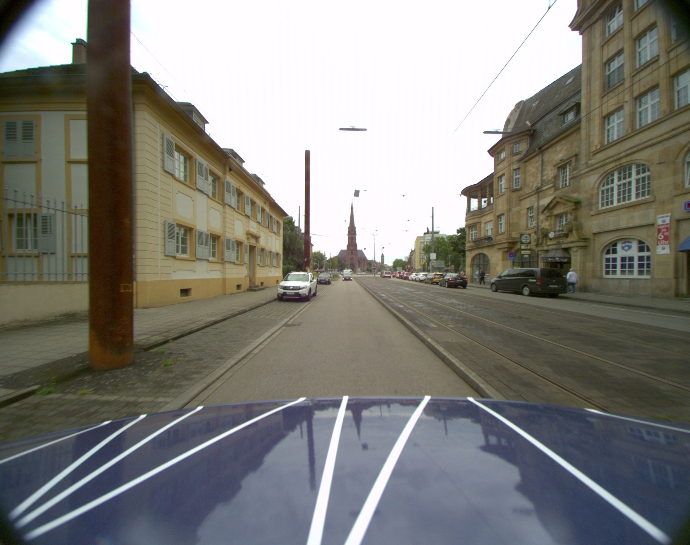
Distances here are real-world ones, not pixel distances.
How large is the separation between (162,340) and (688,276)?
22008 mm

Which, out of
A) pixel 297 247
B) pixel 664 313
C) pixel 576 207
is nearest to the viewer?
pixel 664 313

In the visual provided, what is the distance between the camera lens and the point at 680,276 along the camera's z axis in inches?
476

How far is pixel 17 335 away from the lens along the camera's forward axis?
542cm

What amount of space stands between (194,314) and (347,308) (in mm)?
5904

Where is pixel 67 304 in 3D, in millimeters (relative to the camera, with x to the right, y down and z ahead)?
(-7610, 806, 6610)

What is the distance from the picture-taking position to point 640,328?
261 inches

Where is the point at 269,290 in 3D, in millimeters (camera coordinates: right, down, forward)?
(-5941, 1160, 18698)

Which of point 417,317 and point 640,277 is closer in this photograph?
point 417,317

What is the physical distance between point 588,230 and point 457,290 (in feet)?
30.2

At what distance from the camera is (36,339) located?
5.16 meters

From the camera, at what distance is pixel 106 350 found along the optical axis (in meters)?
3.59

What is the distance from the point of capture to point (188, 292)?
10.6 metres

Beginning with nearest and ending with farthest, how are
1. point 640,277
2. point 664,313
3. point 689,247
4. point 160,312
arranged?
point 160,312 < point 664,313 < point 689,247 < point 640,277

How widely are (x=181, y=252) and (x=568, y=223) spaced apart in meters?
24.4

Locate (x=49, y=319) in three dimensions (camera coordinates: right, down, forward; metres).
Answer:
(-7.62, 1.13, 6.21)

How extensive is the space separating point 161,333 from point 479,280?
3192 centimetres

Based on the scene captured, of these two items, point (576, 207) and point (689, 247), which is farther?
point (576, 207)

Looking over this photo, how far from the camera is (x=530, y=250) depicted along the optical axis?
2105 centimetres

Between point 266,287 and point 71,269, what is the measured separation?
473 inches

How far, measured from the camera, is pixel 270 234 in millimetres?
21429

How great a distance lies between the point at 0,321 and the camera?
536cm

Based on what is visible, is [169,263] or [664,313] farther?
[664,313]
